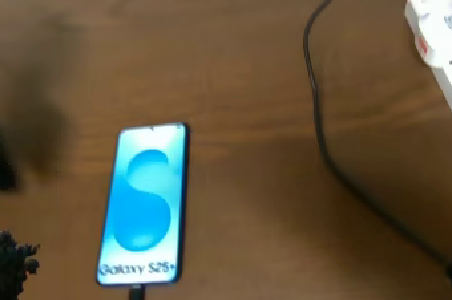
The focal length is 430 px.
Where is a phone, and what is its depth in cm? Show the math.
Location: (145, 210)
Opposite edges: (138, 283), (148, 126)
Span in the image = √((148 − 138)² + (283 − 126)²) = 157 px
Physical span ≈ 15.5 cm
Distance = focal length × physical span ÷ span in the image = 430 × 15.5 ÷ 157 = 42.5 cm
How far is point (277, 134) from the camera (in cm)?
42.0
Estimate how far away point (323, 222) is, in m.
0.363
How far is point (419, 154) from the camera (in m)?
0.379
